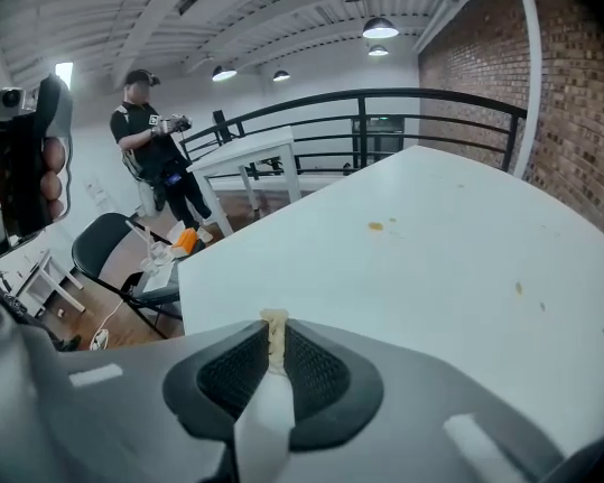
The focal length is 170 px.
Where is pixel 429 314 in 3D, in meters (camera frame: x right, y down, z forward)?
(0.093, 0.052, 0.104)

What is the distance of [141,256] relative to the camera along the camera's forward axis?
149.5cm

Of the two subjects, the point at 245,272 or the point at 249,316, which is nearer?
the point at 249,316

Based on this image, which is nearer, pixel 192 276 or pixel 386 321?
pixel 386 321

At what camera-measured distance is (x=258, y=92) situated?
16.827 feet

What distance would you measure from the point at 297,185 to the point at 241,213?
114.0cm

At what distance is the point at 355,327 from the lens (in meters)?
0.109

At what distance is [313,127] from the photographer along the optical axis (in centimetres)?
480.5

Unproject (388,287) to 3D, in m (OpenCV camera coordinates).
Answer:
(0.069, 0.036, 0.127)

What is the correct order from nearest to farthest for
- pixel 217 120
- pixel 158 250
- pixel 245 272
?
pixel 245 272 < pixel 158 250 < pixel 217 120

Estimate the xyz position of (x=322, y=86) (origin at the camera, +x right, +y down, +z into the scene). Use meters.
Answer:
(0.836, -5.157, 4.476)

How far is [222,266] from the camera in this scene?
0.170 meters

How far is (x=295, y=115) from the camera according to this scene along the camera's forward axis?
16.358 feet

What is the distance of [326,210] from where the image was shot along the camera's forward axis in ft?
0.722

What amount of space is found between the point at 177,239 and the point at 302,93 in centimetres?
656.2

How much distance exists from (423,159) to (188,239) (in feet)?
3.353

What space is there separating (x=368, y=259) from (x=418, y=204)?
122mm

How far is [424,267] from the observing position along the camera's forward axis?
0.134 meters

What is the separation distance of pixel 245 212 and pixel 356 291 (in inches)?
74.58

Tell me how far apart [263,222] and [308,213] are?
2.41 inches

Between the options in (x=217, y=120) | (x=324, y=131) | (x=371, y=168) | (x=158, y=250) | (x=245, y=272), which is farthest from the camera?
(x=324, y=131)

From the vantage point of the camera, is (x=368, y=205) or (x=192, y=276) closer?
(x=192, y=276)

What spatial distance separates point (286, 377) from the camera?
93mm
